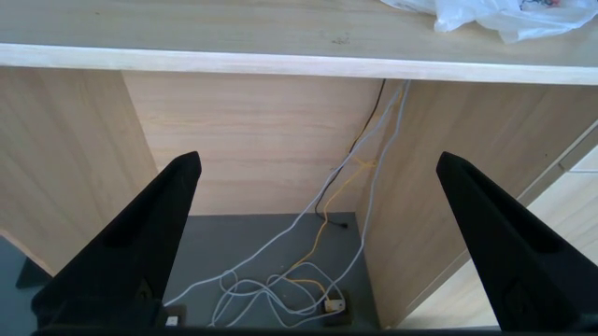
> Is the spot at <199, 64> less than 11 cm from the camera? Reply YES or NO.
NO
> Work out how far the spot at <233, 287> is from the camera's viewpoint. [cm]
110.3
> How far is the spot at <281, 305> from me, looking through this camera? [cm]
107.8
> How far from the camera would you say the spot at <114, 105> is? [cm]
75.2
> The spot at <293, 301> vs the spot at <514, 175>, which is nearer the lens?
spot at <514, 175>
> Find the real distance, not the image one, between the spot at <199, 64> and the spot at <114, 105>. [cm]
65.9
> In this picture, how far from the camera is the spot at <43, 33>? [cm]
22.7
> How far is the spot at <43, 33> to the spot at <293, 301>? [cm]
103.5
